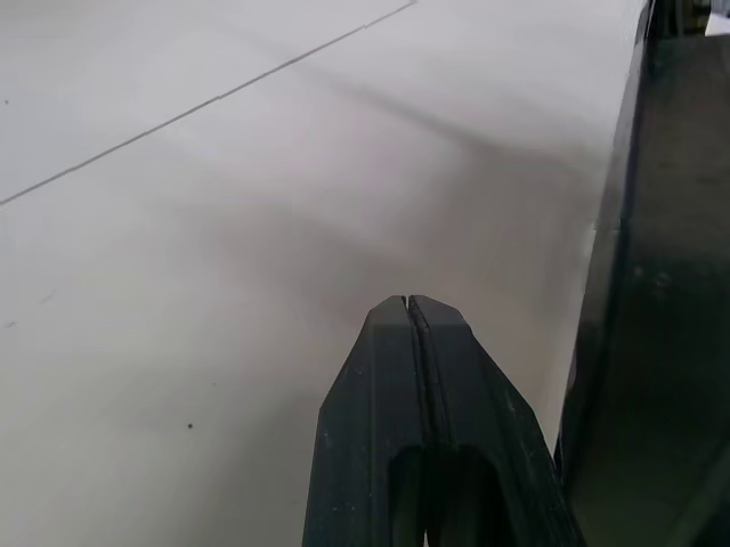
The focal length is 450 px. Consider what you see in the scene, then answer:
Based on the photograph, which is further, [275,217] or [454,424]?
[275,217]

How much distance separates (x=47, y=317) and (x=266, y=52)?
0.184m

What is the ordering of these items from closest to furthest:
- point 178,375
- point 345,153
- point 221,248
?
point 178,375, point 221,248, point 345,153

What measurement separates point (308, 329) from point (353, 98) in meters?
0.139

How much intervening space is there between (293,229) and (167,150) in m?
0.066

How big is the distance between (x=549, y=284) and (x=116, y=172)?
16.3cm

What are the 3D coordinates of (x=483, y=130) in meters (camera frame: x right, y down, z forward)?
(0.058, -0.071, 0.222)

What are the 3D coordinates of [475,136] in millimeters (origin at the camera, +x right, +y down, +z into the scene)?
(53, -66, 218)

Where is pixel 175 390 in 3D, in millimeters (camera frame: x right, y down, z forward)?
(-49, 30, 115)

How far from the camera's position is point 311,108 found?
214mm

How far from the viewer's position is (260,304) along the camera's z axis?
13.7 cm

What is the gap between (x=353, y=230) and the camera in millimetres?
165

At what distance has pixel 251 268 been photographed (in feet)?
0.481

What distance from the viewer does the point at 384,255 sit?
6.27 inches

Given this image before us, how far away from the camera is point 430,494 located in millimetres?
61

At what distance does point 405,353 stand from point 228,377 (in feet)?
0.220

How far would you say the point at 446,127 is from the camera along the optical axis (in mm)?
219

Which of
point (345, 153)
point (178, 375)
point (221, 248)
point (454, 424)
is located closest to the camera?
point (454, 424)

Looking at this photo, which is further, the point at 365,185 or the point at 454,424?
the point at 365,185

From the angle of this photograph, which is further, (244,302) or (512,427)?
(244,302)

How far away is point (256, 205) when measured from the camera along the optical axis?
16.7cm

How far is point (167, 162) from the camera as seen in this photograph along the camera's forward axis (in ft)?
0.576

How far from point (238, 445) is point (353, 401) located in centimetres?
5.7
